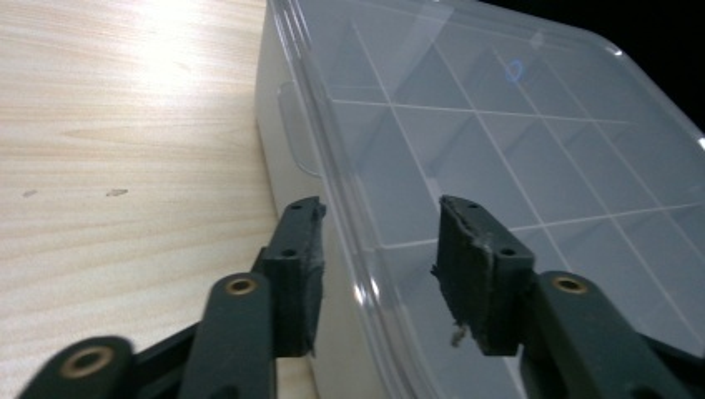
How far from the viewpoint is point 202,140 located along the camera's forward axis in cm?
20.9

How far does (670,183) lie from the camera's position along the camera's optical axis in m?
0.245

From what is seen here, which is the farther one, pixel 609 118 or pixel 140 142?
pixel 609 118

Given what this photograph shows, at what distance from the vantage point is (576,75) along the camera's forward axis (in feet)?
0.914

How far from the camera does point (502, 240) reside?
0.077 metres

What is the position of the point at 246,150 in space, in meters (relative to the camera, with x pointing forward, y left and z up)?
(0.217, 0.064, 0.030)

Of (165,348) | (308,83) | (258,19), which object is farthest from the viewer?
(258,19)

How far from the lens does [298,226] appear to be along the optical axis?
0.084 metres

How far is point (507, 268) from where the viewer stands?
0.232 feet

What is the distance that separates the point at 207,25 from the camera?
10.41 inches

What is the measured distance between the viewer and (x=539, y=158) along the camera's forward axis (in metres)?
0.212

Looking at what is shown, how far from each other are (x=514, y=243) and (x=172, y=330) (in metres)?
0.142

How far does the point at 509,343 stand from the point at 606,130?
24.5 cm

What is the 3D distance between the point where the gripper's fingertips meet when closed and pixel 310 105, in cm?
4.5

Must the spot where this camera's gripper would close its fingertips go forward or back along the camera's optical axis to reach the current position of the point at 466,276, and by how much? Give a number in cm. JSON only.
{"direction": "back", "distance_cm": 3.1}

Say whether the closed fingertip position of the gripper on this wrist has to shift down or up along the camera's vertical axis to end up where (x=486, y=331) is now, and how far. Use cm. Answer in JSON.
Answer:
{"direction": "down", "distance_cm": 2.0}

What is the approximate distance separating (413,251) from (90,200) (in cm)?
15.1

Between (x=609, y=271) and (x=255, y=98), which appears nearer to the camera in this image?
(x=609, y=271)

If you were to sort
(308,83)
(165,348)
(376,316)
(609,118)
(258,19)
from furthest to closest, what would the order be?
(258,19) → (609,118) → (308,83) → (376,316) → (165,348)

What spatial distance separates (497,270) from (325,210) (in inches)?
1.90

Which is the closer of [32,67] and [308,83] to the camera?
[308,83]

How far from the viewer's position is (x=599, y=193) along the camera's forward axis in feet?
0.701

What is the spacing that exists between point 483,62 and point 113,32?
24.0 cm

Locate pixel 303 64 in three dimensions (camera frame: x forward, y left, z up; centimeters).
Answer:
(13.3, 1.8, 5.0)

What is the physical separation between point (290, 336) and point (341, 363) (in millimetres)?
44

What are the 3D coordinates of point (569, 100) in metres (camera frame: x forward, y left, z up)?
(0.258, -0.156, 0.072)

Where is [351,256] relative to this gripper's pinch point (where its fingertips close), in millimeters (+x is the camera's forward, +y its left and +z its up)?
(-22, 10, -7)
